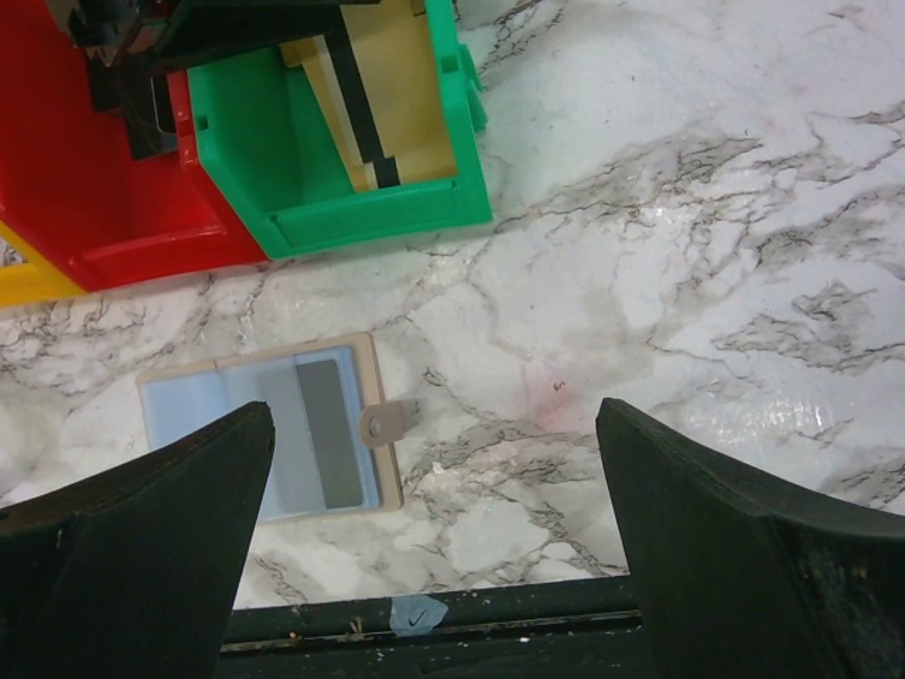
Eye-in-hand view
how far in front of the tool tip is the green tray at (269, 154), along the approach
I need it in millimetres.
About 176 mm
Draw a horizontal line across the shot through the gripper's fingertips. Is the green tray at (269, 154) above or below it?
Above
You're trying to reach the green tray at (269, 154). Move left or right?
Left
